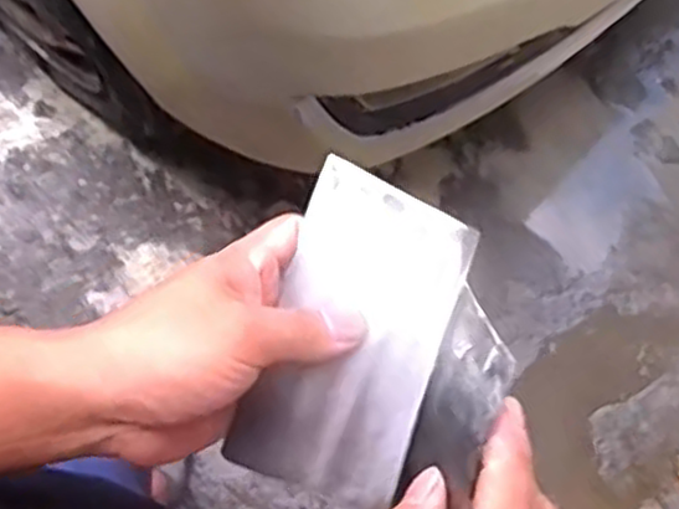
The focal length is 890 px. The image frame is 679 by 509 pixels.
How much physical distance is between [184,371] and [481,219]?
3.888ft

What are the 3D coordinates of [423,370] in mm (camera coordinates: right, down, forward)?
(36, 49, 377)

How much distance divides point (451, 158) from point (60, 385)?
1256 millimetres

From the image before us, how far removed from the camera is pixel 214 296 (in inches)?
13.64

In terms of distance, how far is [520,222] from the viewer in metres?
1.485

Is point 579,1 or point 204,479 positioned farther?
point 204,479

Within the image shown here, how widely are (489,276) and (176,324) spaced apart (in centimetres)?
115.2

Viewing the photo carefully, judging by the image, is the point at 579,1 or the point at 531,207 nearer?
the point at 579,1

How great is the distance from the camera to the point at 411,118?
1.018 meters

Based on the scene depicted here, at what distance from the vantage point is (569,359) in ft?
4.594

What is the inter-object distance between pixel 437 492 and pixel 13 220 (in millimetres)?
1214

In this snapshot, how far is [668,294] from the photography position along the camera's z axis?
58.58 inches

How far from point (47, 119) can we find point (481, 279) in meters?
0.774

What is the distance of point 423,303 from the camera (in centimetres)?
38.3

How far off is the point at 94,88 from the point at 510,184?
69.8 cm

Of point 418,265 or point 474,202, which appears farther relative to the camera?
point 474,202

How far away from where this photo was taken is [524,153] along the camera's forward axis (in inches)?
60.85

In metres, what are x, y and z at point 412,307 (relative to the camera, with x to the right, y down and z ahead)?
(0.031, 0.023, 0.384)

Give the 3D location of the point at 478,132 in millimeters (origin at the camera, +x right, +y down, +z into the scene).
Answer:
(242, -213, 1559)

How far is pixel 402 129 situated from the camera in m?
1.033

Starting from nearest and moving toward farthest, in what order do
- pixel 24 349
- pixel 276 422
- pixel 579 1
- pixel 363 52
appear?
pixel 24 349 → pixel 276 422 → pixel 363 52 → pixel 579 1

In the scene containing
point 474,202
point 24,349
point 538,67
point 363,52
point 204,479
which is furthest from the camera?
point 474,202

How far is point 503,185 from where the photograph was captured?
4.987 ft
